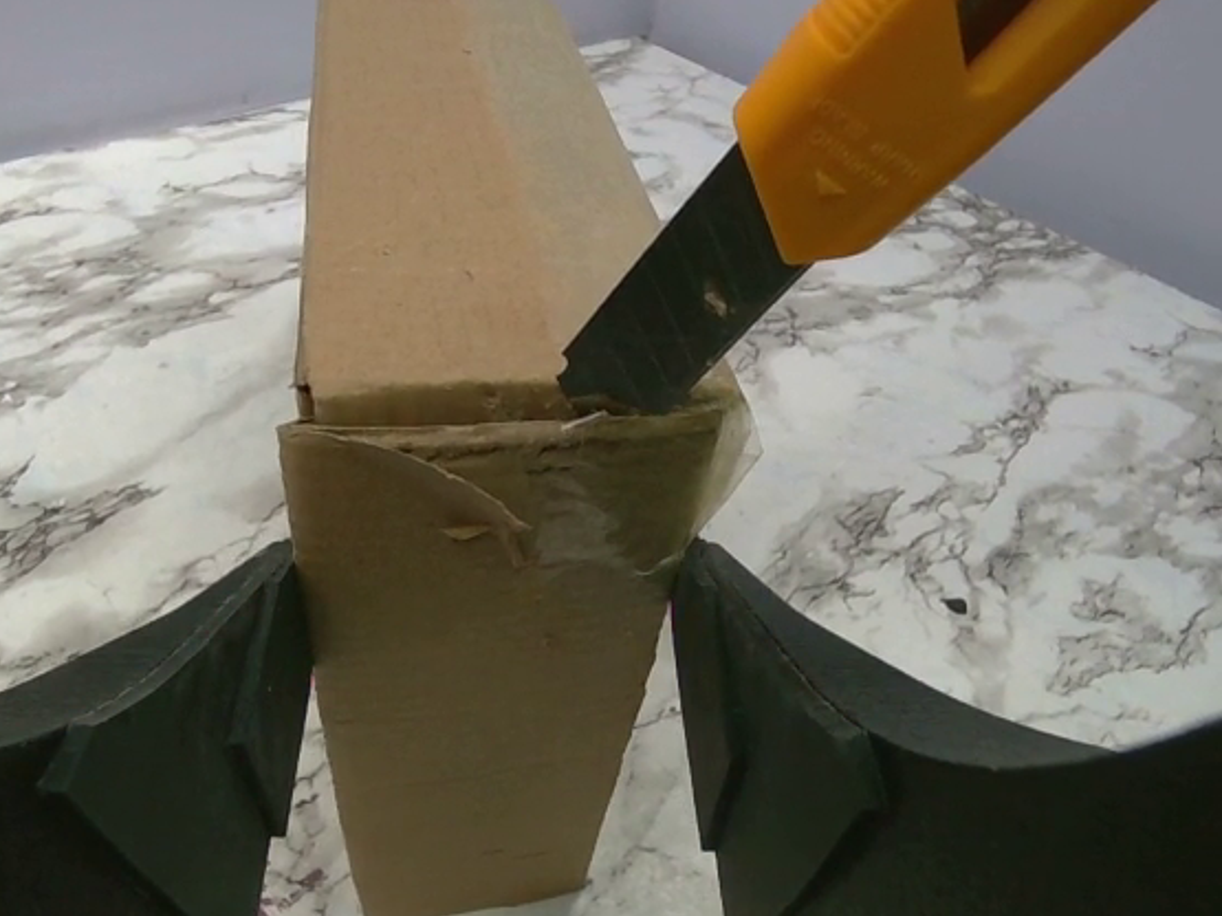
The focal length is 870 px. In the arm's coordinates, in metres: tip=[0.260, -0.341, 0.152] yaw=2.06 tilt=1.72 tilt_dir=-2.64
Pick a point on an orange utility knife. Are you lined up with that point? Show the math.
Orange utility knife: pixel (958, 20)
Where the gripper would land if lowered vertically: (494, 564)
Gap right in the picture ~ 0.038 m
Gap up in the picture ~ -0.019 m (measured parallel to the ground, though from here the point appears above the landing spot)
Picture right, in the arm's axes = (cos(yaw), sin(yaw)) = (cos(2.06), sin(2.06)) = (-0.470, 0.883)
Picture up, in the arm's axes = (-sin(yaw), cos(yaw)) = (-0.883, -0.470)
Move = gap right * picture right + gap up * picture up = 0.038 * (-0.470, 0.883) + (-0.019) * (-0.883, -0.470) = (-0.001, 0.042) m
New position = tip + move = (0.260, -0.341) + (-0.001, 0.042) = (0.259, -0.299) m
Length of the move = sqrt((-0.001)**2 + 0.042**2) = 0.042 m
Lined up (within 0.02 m)? 0.042 >= 0.02, so no
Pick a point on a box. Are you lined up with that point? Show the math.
Box: pixel (489, 538)
Where the gripper would land if lowered vertically: (494, 564)
Gap right in the picture ~ -0.001 m
Gap up in the picture ~ -0.011 m (measured parallel to the ground, though from here the point appears above the landing spot)
Picture right, in the arm's axes = (cos(yaw), sin(yaw)) = (cos(2.06), sin(2.06)) = (-0.470, 0.883)
Picture up, in the arm's axes = (-sin(yaw), cos(yaw)) = (-0.883, -0.470)
Move = gap right * picture right + gap up * picture up = -0.001 * (-0.470, 0.883) + (-0.011) * (-0.883, -0.470) = (0.010, 0.004) m
New position = tip + move = (0.260, -0.341) + (0.010, 0.004) = (0.270, -0.337) m
Length of the move = sqrt(0.010**2 + 0.004**2) = 0.011 m
Lined up (within 0.02 m)? 0.011 < 0.02, so yes
